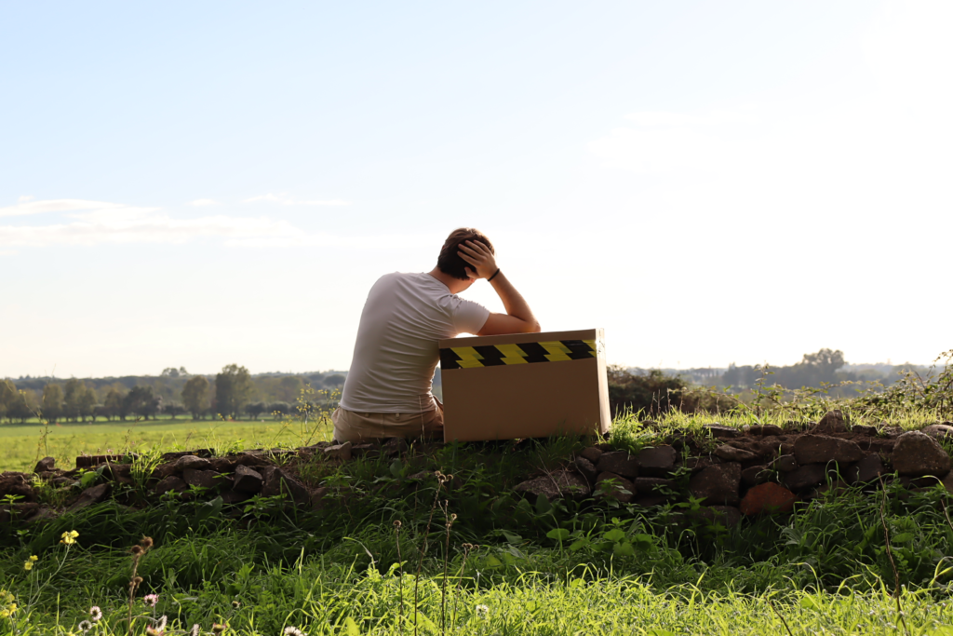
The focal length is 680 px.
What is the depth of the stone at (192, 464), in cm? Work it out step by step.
Endpoints: (174, 464), (209, 461)
Physical span: about 23.9 cm
Apparent span = sqrt((209 - 174)^2 + (464 - 461)^2) = 35 px
Depth = focal length * physical span / apparent span = 680 * 23.9 / 35 = 464.3 cm
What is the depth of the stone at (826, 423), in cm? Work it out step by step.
Endpoints: (811, 430), (846, 430)
Physical span: about 26.1 cm
Apparent span = 846 - 811 = 35 px
Depth = focal length * physical span / apparent span = 680 * 26.1 / 35 = 507.1 cm
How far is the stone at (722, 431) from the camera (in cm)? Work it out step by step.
Endpoints: (702, 425), (741, 433)
Physical span: about 29.0 cm
Apparent span = sqrt((741 - 702)^2 + (433 - 425)^2) = 40 px
Depth = focal length * physical span / apparent span = 680 * 29.0 / 40 = 493.0 cm
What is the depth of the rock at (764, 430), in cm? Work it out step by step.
Endpoints: (746, 431), (783, 431)
Physical span: about 27.8 cm
Apparent span = 783 - 746 = 37 px
Depth = focal length * physical span / apparent span = 680 * 27.8 / 37 = 510.9 cm
